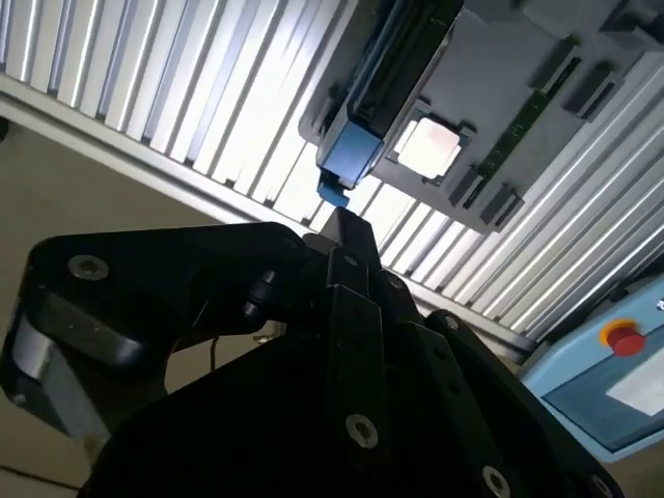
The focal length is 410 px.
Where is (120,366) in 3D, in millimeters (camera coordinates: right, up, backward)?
(-35, -20, -68)

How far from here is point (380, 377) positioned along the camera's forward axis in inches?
3.04

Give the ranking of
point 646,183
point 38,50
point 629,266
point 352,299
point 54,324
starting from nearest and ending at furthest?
point 54,324 → point 352,299 → point 38,50 → point 646,183 → point 629,266

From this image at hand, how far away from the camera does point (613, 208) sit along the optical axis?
0.383m

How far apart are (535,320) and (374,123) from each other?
14.03 inches

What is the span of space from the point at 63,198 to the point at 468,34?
134.8 centimetres

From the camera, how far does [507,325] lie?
0.456 meters

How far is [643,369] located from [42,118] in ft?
2.104

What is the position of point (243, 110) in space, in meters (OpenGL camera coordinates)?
(-0.074, 0.116, -0.344)

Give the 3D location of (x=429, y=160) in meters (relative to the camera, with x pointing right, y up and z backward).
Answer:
(0.081, 0.073, -0.341)

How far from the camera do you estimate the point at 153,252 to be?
85mm

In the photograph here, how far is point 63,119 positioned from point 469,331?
15.13 inches

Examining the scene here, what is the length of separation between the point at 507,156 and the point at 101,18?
33.5cm

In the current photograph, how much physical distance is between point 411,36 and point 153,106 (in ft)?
0.820

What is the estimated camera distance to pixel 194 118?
0.348 metres

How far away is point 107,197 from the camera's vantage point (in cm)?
125.7

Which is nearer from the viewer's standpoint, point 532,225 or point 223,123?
point 223,123

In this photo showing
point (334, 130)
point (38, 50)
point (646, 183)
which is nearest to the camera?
point (334, 130)

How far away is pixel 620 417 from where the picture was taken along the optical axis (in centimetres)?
47.9

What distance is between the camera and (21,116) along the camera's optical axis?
1.145 ft

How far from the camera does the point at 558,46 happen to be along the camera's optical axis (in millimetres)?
309

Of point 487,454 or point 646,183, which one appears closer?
point 487,454

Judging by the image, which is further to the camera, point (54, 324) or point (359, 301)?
point (359, 301)
